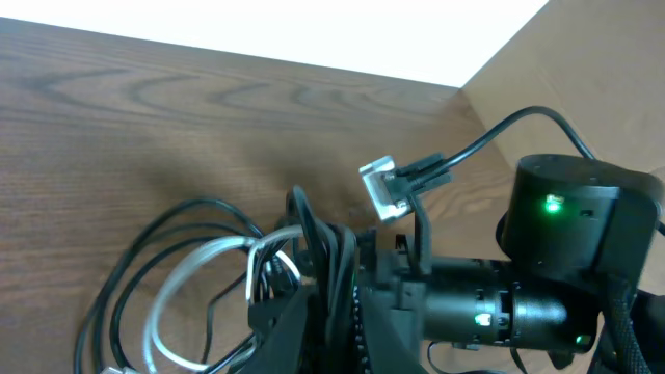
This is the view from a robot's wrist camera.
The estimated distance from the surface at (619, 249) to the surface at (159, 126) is 454 millimeters.
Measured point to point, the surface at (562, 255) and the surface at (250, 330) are 291 millimeters apart.
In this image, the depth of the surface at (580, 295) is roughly 193 millimeters.
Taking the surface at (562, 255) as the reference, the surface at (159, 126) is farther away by 236 millimeters.
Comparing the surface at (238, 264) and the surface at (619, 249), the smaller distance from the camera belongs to the surface at (619, 249).
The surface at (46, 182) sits 327 millimeters from the camera.
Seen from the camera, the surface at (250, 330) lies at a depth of 349 millimeters.
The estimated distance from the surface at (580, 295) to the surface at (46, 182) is 450 millimeters.
